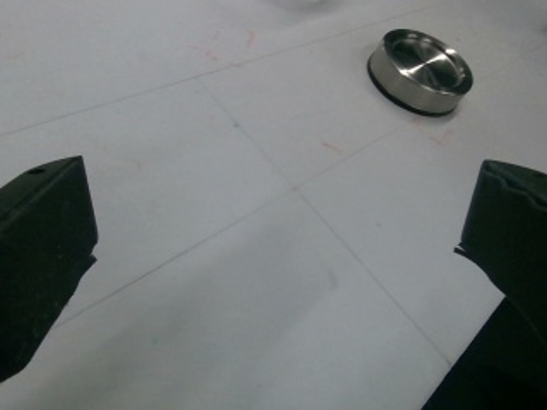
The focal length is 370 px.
(1) depth check: the lid seen at (x=419, y=72) vs point (x=154, y=207), which is farther
Solution: the lid seen at (x=419, y=72)
(2) Point (x=423, y=318) — depth?
Solution: 6.9 inches
(3) Is point (x=122, y=378) or is point (x=301, y=332) the farther one from the camera?
Solution: point (x=301, y=332)
(4) From this vantage point, how far off is point (x=16, y=281)?
Solution: 2.3 inches
(5) What depth would a depth sensor at the camera report for point (x=110, y=21)?
Solution: 8.9 inches
